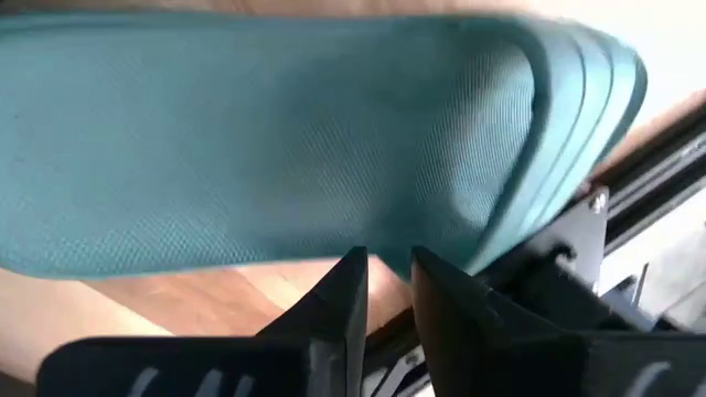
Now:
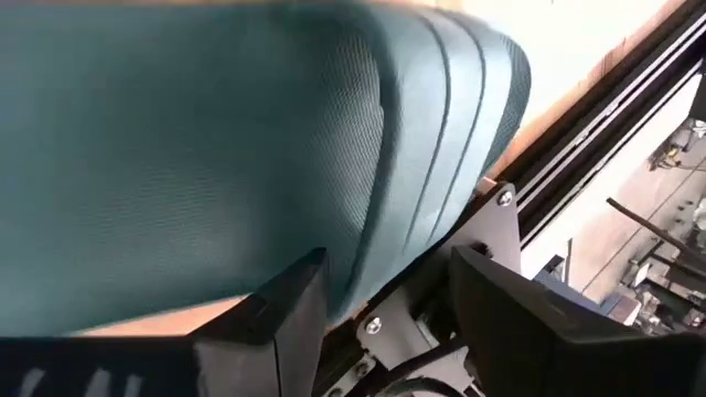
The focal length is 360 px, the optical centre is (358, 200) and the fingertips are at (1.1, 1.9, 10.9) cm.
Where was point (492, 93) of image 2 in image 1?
[615, 102]
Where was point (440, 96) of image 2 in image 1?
[576, 104]
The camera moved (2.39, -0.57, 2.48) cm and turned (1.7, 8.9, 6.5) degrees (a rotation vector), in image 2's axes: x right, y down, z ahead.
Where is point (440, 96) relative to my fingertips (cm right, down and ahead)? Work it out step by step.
In image 1: (576, 104)
Lens distortion: small
Without the rotation = (576, 104) rotated by (-1.7, -8.9, -6.5) degrees = (494, 103)
Parallax in x = 494 - 440 = 54 px
Pixels from centre = 494 - 358 = 136 px
Depth = (focal length * move right - pixels from centre * move ahead) / parallax = (360 * 2.39 - 136 * 2.48) / 54 = (860.4 - 337.28) / 54 = 523.12 / 54 = 9.7 cm
Right of the camera = (x - centre x) * depth / focal length = (440 - 358) * 9.7 / 360 = 2.2 cm
Down from the camera = (y - centre y) * depth / focal length = (96 - 200) * 9.7 / 360 = -2.8 cm
Offset = (right, down, depth) - fingertips = (2.2, -2.8, 9.7) - (1.1, 1.9, 10.9) = (1.1, -4.7, -1.2) cm
Would closing now pinch that exact spot? no
